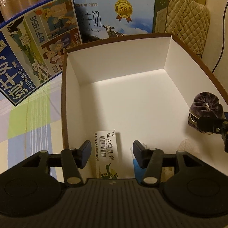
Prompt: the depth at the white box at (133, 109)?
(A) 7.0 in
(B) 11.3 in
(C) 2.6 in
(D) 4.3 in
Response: B

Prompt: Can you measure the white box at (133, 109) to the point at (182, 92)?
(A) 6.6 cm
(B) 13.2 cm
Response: B

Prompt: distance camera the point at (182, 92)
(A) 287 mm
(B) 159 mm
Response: A

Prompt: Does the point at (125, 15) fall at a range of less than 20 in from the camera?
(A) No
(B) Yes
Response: B

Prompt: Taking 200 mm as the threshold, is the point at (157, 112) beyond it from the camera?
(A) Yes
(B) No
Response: A

